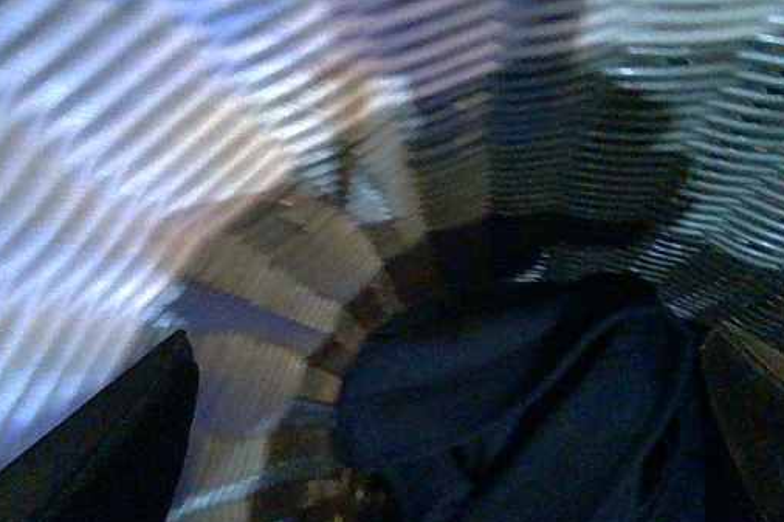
In the wrist view, how should the gripper be shifted to sit in line with the clothes located at (555, 426)? 7.6 centimeters right and 17.7 centimeters down
Within 4 centimeters, is the end effector aimed at the woven basket located at (120, 101)? no
Is the woven basket located at (120, 101) beyond where the jaws end up after a 3 centimeters advance along their pointing direction? yes
The clothes located at (555, 426) — depth? 30.2 centimeters
